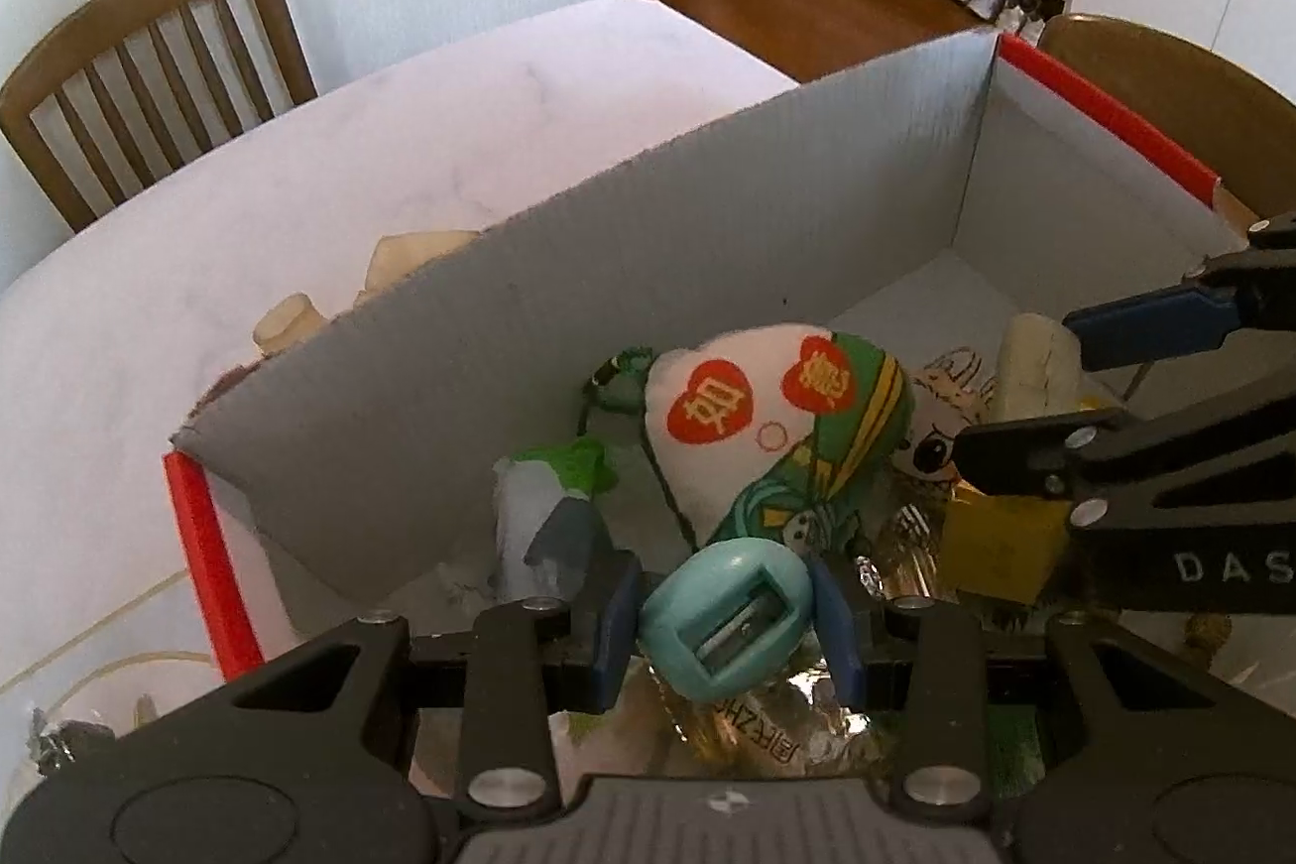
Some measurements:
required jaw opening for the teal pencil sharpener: 0.036 meters.
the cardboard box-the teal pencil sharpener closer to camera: The teal pencil sharpener.
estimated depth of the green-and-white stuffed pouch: 0.179 meters.
